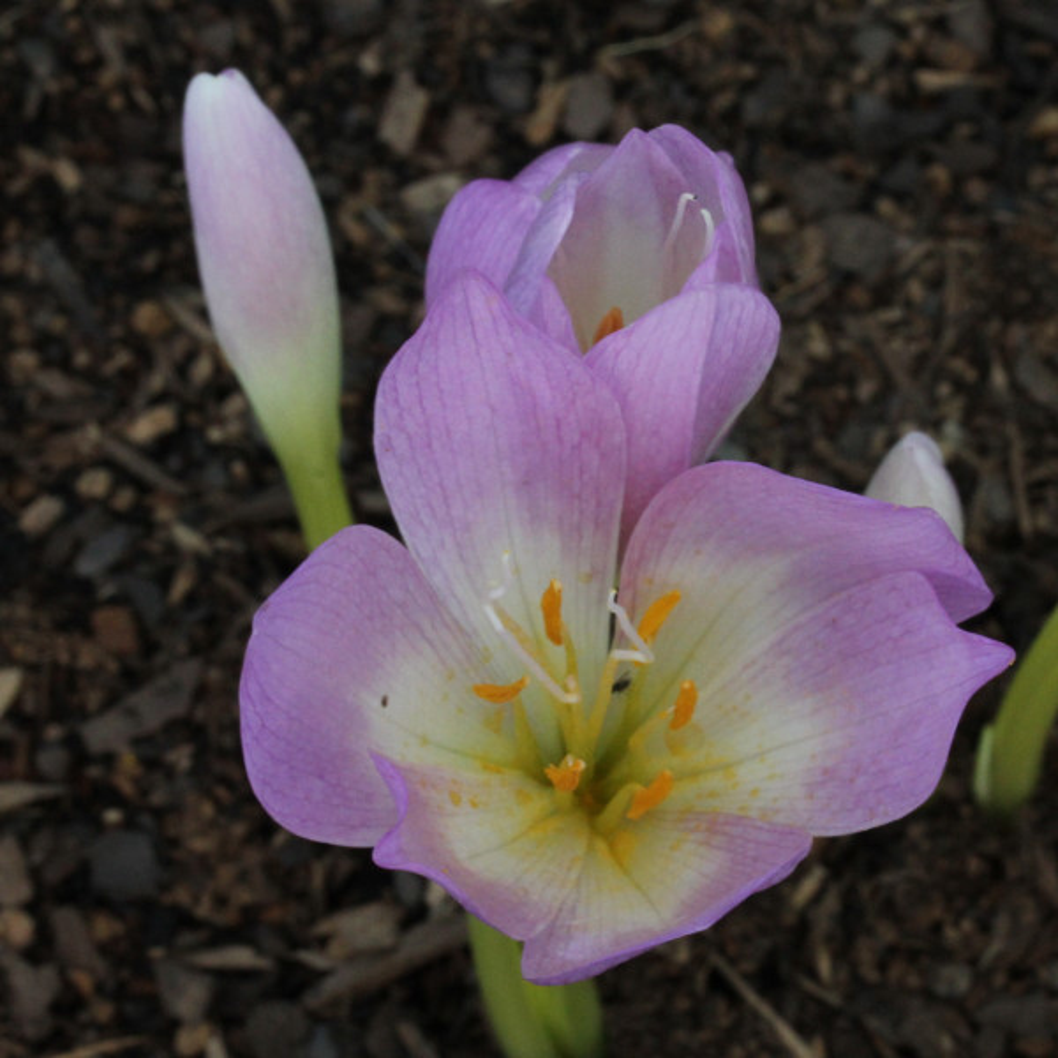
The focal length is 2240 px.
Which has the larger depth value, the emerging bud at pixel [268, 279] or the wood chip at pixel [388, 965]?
the wood chip

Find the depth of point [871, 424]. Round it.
~38 centimeters

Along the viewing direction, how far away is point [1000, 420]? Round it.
~38 centimeters

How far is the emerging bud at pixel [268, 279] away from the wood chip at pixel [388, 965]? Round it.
~11 centimeters

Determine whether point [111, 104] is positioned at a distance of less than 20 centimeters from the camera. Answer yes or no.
no

